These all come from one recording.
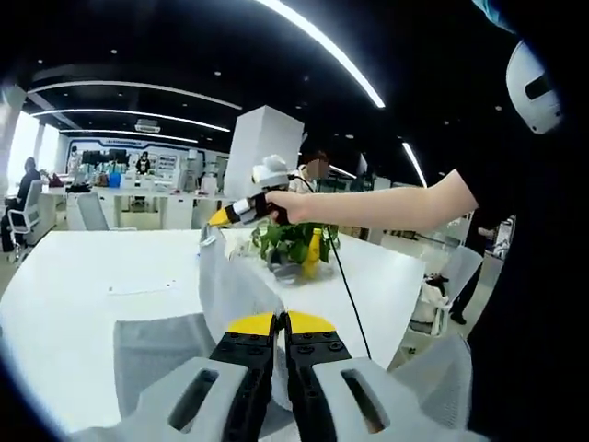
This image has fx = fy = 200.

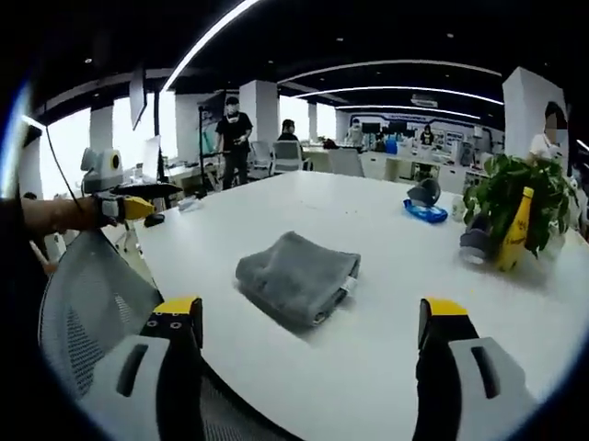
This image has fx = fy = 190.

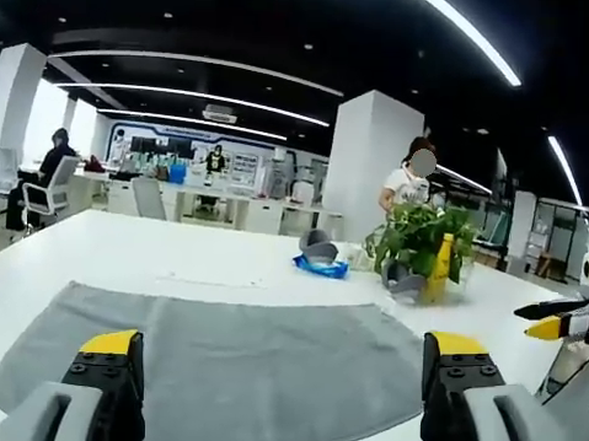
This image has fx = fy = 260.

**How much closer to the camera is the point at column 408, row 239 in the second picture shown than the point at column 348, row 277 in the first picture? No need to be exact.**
39 cm

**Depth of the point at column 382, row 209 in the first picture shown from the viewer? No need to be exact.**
30 cm

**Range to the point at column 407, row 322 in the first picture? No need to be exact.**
51 cm

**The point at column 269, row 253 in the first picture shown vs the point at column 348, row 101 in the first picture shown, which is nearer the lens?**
The point at column 269, row 253 in the first picture shown

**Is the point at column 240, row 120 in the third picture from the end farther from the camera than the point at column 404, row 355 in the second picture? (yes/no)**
Yes

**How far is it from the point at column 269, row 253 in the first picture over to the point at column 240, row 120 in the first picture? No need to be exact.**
394 cm

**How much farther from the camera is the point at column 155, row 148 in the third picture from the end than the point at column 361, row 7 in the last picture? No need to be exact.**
284 cm

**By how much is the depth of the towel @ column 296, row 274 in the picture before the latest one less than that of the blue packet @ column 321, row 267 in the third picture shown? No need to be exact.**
49 cm

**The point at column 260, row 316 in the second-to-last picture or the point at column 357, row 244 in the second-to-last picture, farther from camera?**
The point at column 357, row 244 in the second-to-last picture

